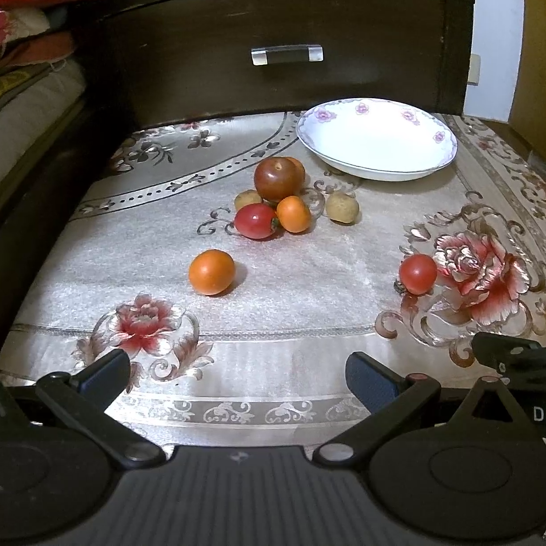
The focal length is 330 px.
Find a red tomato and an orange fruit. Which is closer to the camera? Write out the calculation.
Red tomato: pixel (416, 271), depth ≈ 20.1 cm
Orange fruit: pixel (211, 271), depth ≈ 22.4 cm
Comparison: 20.1 < 22.4
Closer to the camera: red tomato
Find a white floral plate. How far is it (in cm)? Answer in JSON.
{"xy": [379, 139], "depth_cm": 33.9}
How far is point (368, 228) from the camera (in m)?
0.26
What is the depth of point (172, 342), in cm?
21.9
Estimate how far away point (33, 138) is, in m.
0.29
